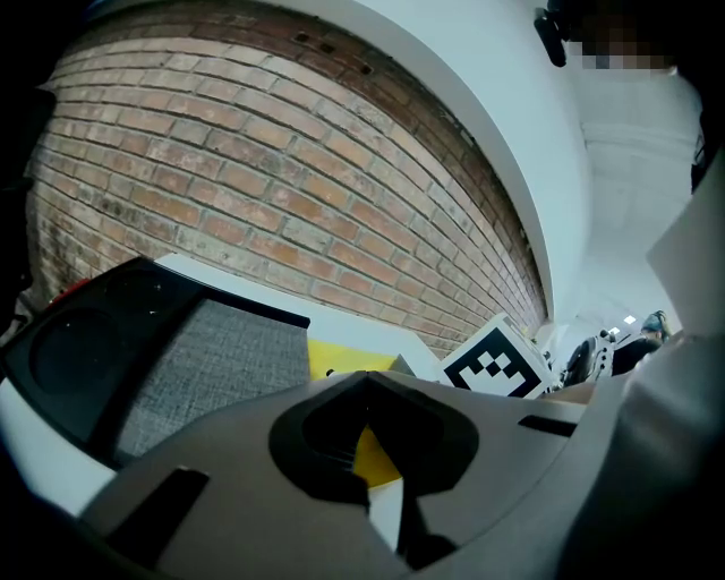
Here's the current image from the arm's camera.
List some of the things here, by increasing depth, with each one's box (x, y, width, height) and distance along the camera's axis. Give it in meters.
1. black and white marker board: [438, 314, 116, 85], 0.096 m
2. yellow object: [308, 340, 88, 41], 0.258 m

